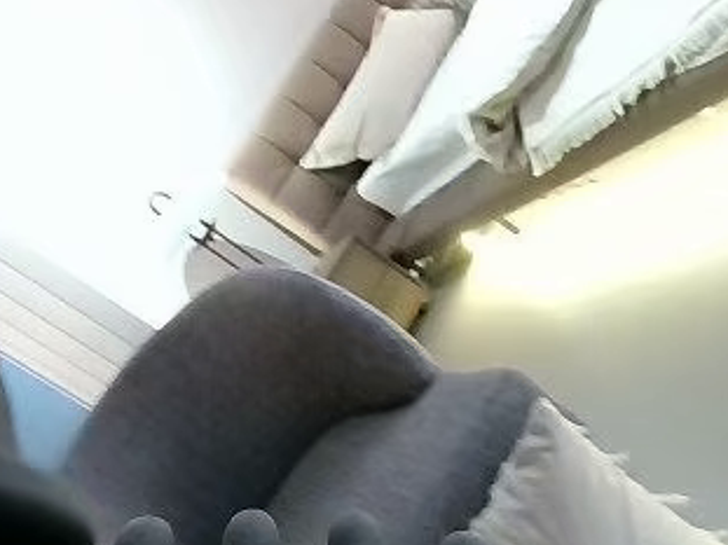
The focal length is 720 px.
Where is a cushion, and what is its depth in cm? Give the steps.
Position in the image: (410, 43)
Endpoints: (342, 165), (426, 9)
Apparent span = √((426 − 342)² + (165 − 9)²) = 177 px
Real span ≈ 64.0 cm
Depth = focal length × real span ÷ apparent span = 720 × 64.0 ÷ 177 = 260.3 cm
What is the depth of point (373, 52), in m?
2.758
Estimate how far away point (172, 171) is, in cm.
259.6
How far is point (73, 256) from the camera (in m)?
2.453
